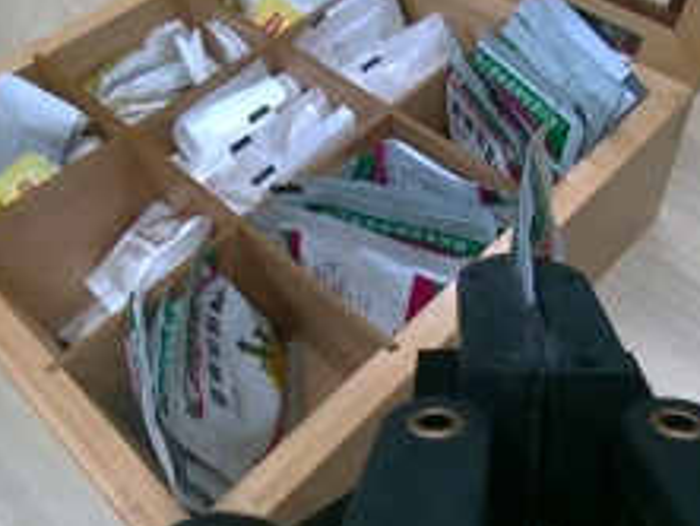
less depth (the point at column 45, row 68 vs the point at column 650, row 369) = point at column 650, row 369
depth reading for the point at column 524, row 39 (centimetres) = 25.2
the point at column 527, row 61 depth from viewpoint (centimetres) = 23.9
the point at column 140, row 480 → the point at column 606, row 153 length (centimetres) = 17.4
the point at column 26, row 305 distance to camera (centimetres) = 28.1
